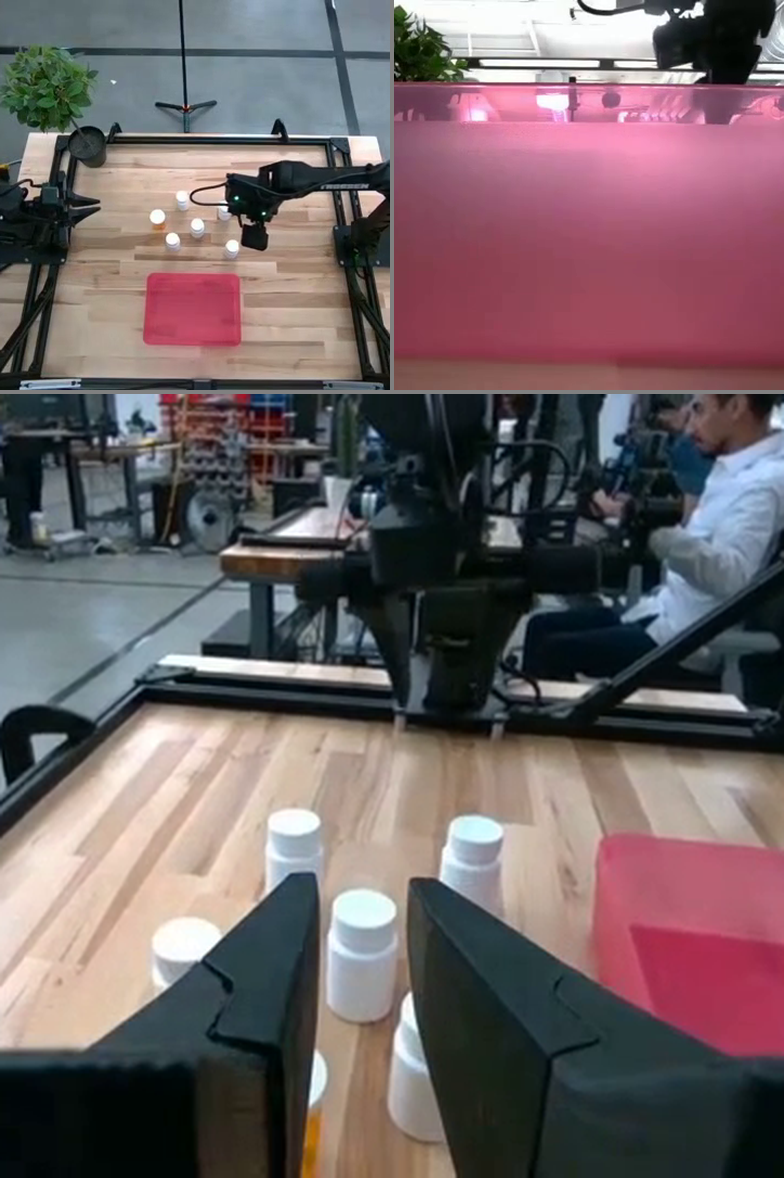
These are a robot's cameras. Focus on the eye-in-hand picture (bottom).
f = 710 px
Query: Given the gripper's current pointing direction, how far ahead of the fingertips is the bottles at (364,949)?
Result: 23.6 centimeters
